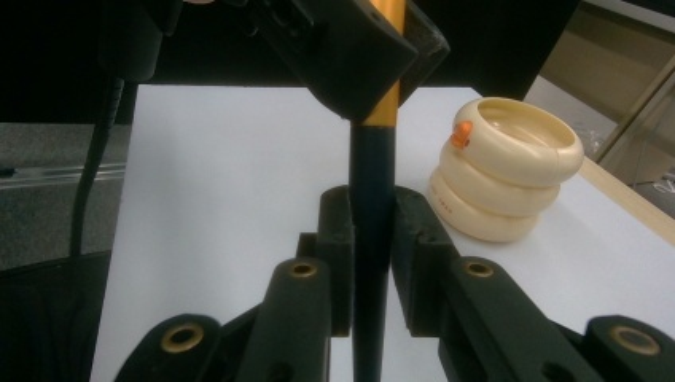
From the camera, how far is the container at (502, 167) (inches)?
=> approx. 10.2 in
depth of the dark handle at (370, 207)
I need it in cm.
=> approx. 8.3 cm
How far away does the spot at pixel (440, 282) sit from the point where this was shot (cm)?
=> approx. 7.0 cm
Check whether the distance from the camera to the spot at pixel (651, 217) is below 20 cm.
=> no
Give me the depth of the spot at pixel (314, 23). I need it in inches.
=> approx. 2.7 in
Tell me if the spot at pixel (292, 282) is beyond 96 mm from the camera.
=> no
